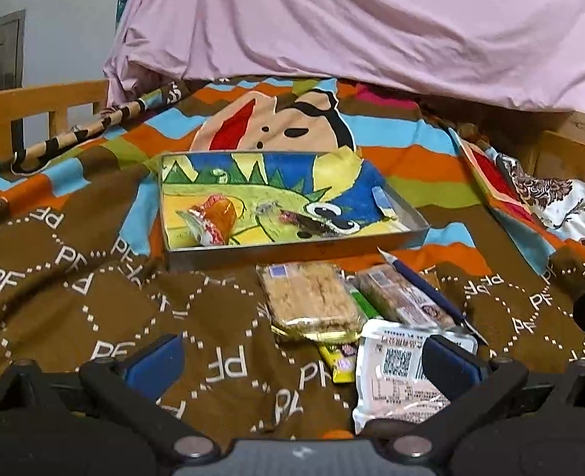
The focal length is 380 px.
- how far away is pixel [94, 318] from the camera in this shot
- roughly 25.8cm
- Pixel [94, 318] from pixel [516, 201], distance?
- roughly 64.5cm
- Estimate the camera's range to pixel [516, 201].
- roughly 57.0cm
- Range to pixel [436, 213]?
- roughly 57.4cm
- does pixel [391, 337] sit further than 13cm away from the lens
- yes
